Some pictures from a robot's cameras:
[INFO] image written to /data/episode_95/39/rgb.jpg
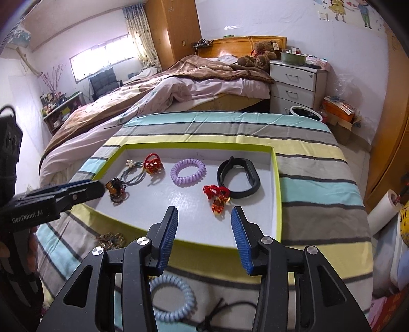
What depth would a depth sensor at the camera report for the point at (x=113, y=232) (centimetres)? The camera is 18.4 centimetres from the point at (x=113, y=232).
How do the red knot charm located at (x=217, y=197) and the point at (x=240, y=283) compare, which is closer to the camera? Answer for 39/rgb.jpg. The point at (x=240, y=283) is nearer.
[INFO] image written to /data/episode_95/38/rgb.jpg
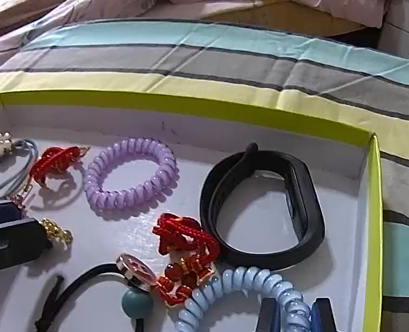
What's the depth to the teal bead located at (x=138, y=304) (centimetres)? Roughly 12.4 centimetres.
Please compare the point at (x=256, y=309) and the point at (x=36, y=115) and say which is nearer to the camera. The point at (x=256, y=309) is in front.
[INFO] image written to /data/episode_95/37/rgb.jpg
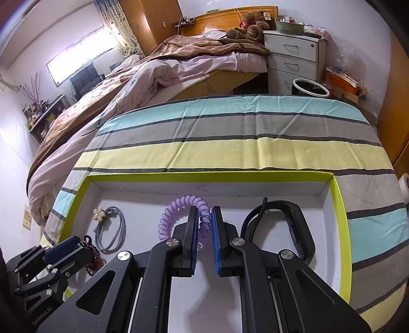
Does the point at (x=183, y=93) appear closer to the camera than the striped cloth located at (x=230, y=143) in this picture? No
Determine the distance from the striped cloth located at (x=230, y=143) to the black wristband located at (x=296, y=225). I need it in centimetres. Best guess: 12.3 centimetres.
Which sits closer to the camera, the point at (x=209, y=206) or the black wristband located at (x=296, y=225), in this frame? Should be the black wristband located at (x=296, y=225).
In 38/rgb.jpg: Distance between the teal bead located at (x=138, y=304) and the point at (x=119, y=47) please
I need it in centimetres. Just about 28.2 centimetres.
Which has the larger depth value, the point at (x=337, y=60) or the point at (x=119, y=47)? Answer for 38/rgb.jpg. The point at (x=119, y=47) sits farther back.
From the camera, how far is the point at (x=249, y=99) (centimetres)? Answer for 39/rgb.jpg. Close to 104.9 centimetres.
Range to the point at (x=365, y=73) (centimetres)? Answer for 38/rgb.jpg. Close to 26.3 centimetres.
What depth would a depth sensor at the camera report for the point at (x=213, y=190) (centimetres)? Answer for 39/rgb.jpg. The point at (x=213, y=190) sits about 19.1 centimetres away.
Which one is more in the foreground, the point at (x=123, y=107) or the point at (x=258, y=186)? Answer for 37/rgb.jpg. Looks like the point at (x=258, y=186).
